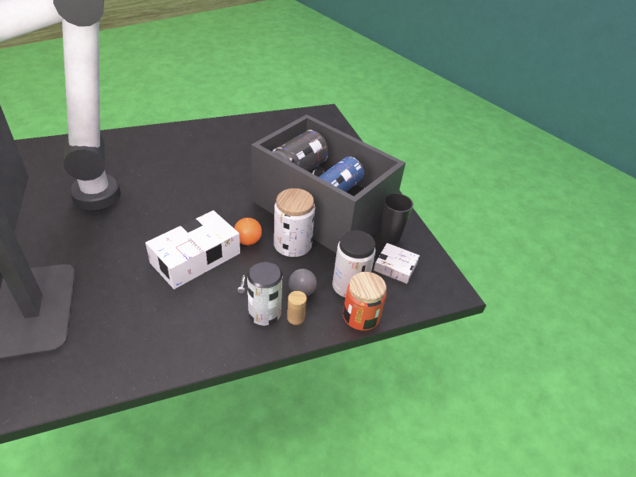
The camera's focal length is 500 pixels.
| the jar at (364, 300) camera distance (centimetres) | 95.2 |
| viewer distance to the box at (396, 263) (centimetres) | 112.1 |
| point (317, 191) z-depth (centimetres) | 110.3 |
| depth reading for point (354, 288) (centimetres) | 96.2 |
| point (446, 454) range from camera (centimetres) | 161.8 |
